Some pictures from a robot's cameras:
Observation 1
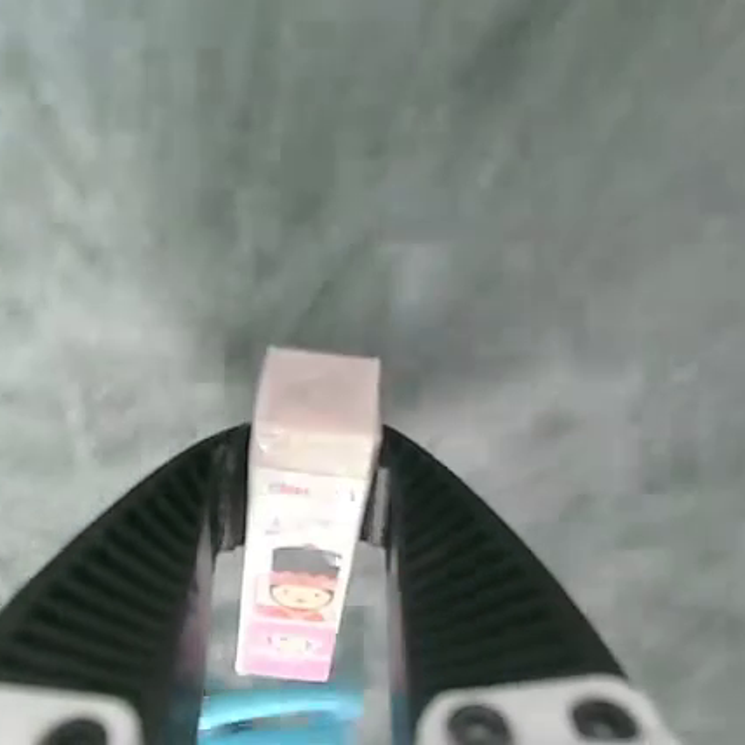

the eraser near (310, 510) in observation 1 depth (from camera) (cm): 11.3
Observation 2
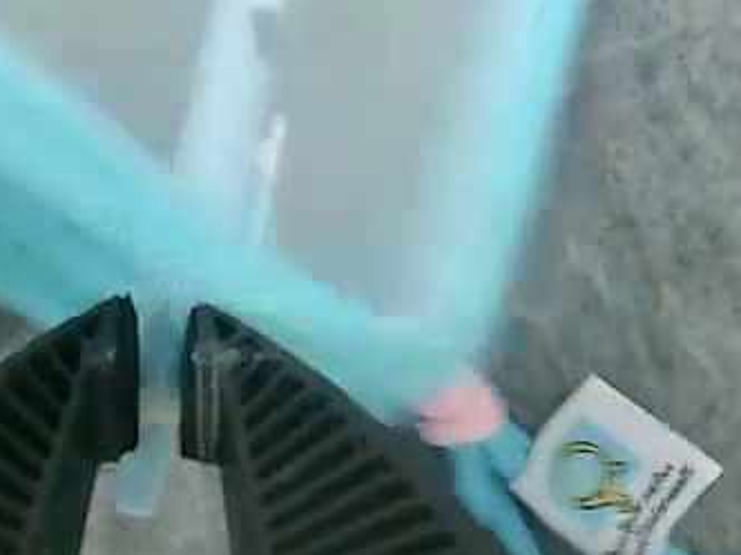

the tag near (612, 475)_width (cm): 3.3
